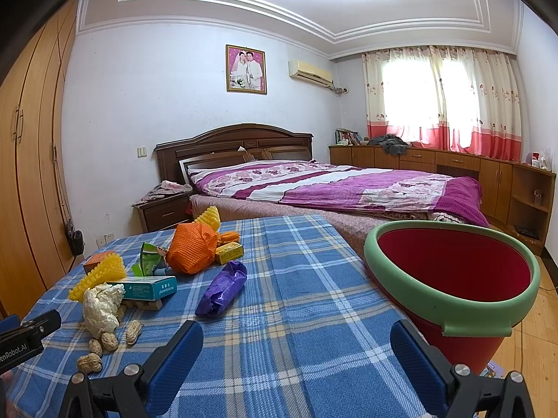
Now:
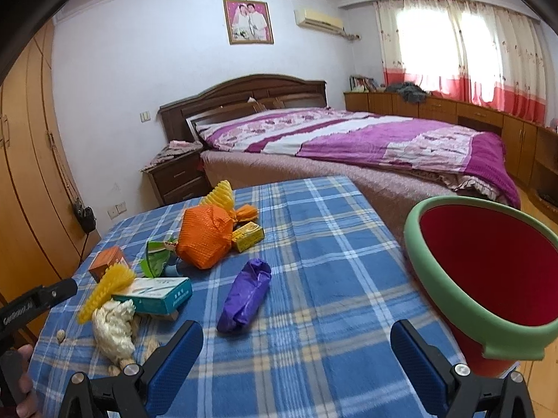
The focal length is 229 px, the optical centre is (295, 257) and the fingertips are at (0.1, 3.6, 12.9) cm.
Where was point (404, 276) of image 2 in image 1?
[364, 279]
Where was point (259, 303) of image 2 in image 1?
[234, 295]
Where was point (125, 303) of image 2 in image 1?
[116, 286]
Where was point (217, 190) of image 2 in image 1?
[206, 213]
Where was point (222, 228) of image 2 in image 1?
[208, 241]
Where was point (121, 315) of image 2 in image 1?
[111, 294]
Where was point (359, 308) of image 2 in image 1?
[321, 300]
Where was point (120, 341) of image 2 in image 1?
[106, 315]
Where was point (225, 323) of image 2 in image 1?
[203, 307]
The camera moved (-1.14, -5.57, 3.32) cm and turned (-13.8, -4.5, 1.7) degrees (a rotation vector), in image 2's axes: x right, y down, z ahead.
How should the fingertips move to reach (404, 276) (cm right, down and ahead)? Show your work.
Match in image 1: (364, 279)
Lens distortion: small
Corrected for the turn = (364, 279) rotated by (13.8, 4.5, -1.7) degrees = (385, 221)
Shift in y = 221 - 276 = -55 px
Pixels from centre = 221 - 257 = -36 px
Depth = (focal length · move down - pixels from centre · move ahead) / shift = (229 · (-5.57) - (-36) · 3.32) / (-55) = (-1275.53 - (-119.52)) / (-55) = -1156.01 / (-55) = 21.0 cm
Right of the camera ≈ 10.8 cm
Down from the camera ≈ 1.9 cm
Offset = (right, down, depth) - fingertips = (10.8, 1.9, 21.0) - (0.1, 3.6, 12.9) = (10.7, -1.7, 8.1) cm
Would the fingertips close on that exact spot? no
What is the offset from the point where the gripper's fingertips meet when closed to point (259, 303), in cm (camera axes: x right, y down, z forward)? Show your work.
Match in image 1: (234, 295)
Lens distortion: small
Corrected for the turn = (234, 295) rotated by (13.8, 4.5, -1.7) degrees = (254, 241)
Shift in y = 241 - 303 = -62 px
Pixels from centre = 241 - 257 = -16 px
Depth = (focal length · move down - pixels from centre · move ahead) / shift = (229 · (-5.57) - (-16) · 3.32) / (-62) = (-1275.53 - (-53.12)) / (-62) = -1222.41 / (-62) = 19.7 cm
Right of the camera ≈ -3.3 cm
Down from the camera ≈ 4.1 cm
Offset = (right, down, depth) - fingertips = (-3.3, 4.1, 19.7) - (0.1, 3.6, 12.9) = (-3.4, 0.5, 6.8) cm
Would the fingertips close on that exact spot? no
